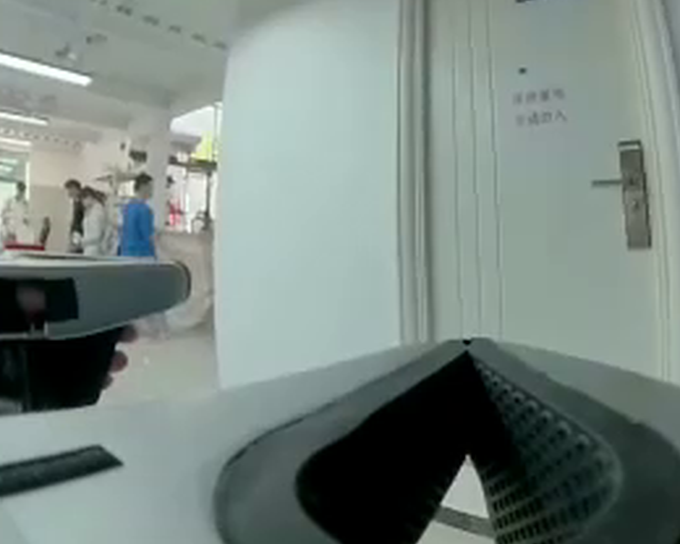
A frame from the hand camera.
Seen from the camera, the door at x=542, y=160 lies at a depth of 3.7 feet.
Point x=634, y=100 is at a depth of 2.8 feet.
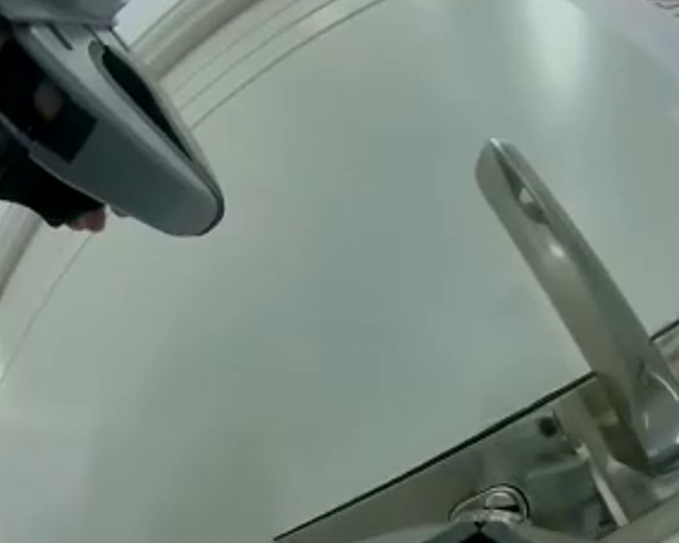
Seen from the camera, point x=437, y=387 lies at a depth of 0.6 feet.
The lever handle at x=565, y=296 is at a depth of 0.3 feet.
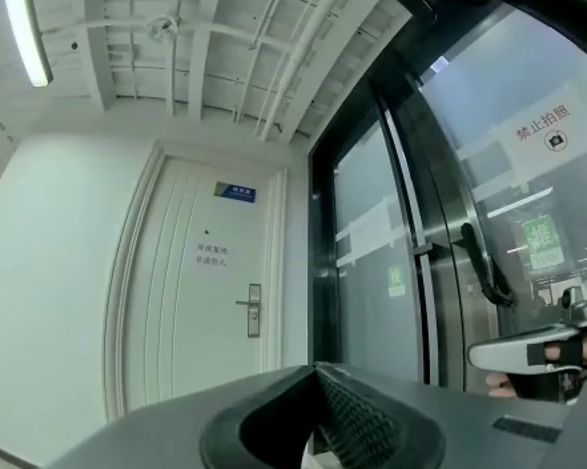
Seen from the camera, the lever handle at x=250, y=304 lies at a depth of 3.8 feet.
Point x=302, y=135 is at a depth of 6.2 feet.
